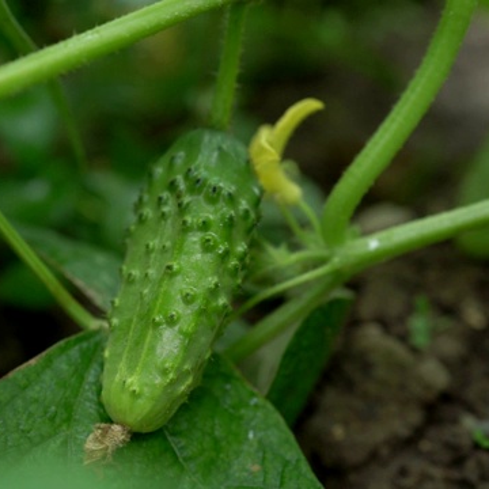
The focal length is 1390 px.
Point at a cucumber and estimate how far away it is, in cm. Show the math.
Location: (178, 276)
Edge pixels: (132, 428), (219, 132)
Span in pixels = sqrt((219 - 132)^2 + (428 - 132)^2) = 309 px
True span: about 8.5 cm
Distance = focal length * true span / span in pixels = 1390 * 8.5 / 309 = 38.2 cm
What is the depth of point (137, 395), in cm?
36.8
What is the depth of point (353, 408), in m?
0.460
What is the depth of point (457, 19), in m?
0.403
